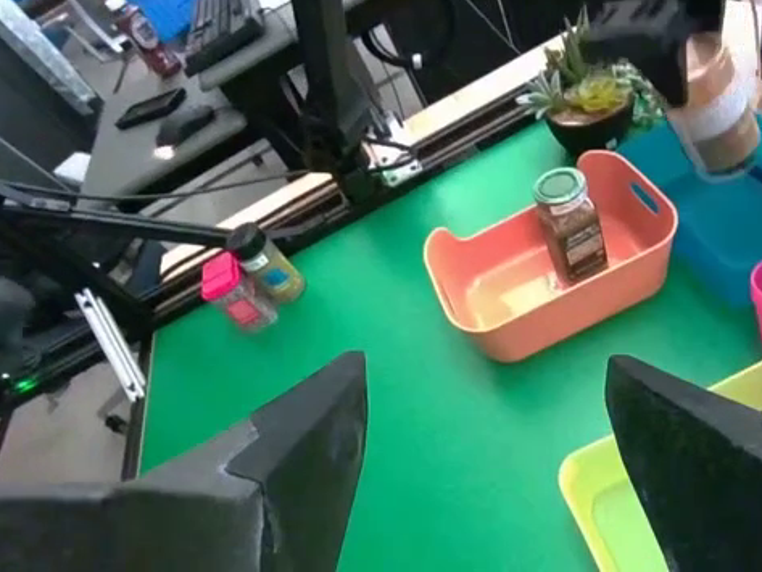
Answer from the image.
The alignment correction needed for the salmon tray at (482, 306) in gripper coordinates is 2.9 cm to the right and 15.3 cm down.
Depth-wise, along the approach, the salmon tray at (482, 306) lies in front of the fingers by 39.6 cm.
